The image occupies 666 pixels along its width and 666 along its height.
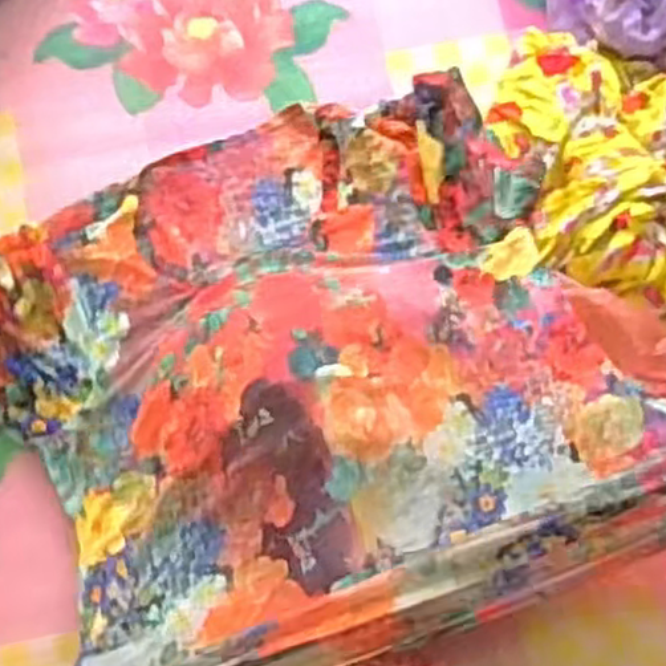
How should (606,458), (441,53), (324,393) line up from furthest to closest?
(441,53) > (324,393) > (606,458)

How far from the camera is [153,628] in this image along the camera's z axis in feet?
2.046

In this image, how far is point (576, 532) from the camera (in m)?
0.496

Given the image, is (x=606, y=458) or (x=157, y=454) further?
(x=157, y=454)

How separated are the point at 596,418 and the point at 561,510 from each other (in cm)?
12.1

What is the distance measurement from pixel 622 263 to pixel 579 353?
0.351 ft

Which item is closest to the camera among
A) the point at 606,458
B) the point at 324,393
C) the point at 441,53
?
the point at 606,458

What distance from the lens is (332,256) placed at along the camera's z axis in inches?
30.62

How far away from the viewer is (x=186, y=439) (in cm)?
67.6

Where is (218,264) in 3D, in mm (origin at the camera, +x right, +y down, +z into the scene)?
(-95, -53, 783)

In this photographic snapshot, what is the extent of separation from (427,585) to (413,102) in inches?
18.16

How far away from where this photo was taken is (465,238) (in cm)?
78.3

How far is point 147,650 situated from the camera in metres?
0.610

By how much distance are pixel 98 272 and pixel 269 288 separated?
15.4 cm

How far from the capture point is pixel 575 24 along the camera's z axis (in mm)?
846

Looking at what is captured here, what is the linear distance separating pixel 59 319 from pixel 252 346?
173 millimetres

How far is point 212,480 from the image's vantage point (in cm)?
66.1

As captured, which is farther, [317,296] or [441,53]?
[441,53]

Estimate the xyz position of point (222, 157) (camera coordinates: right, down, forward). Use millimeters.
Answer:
(-94, -146, 819)

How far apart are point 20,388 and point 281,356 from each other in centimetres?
21.9

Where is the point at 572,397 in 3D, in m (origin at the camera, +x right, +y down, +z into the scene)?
(0.160, 0.045, 0.628)

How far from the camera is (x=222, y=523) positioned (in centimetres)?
66.0

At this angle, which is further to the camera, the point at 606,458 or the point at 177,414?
the point at 177,414
